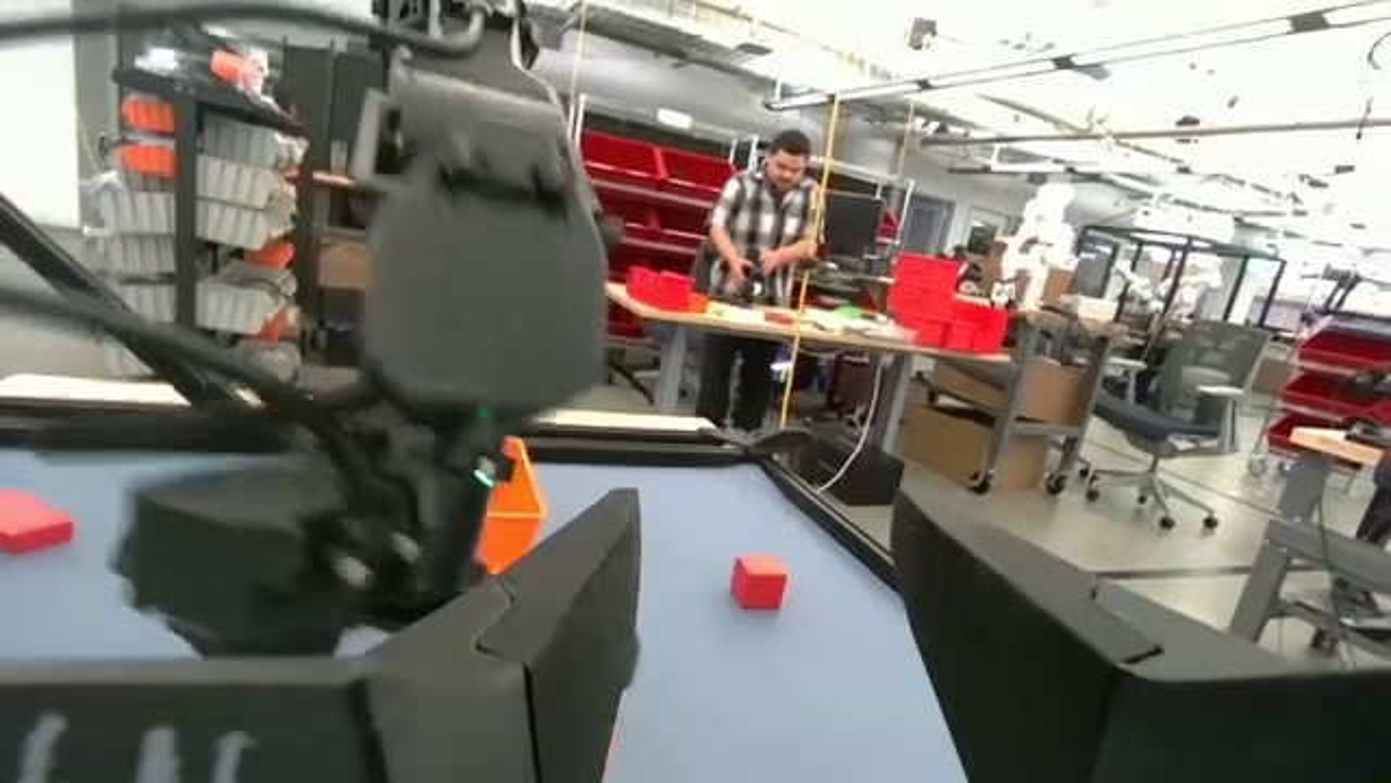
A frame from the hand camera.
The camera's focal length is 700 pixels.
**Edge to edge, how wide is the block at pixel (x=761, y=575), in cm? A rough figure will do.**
4cm

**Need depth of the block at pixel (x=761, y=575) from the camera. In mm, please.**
498mm

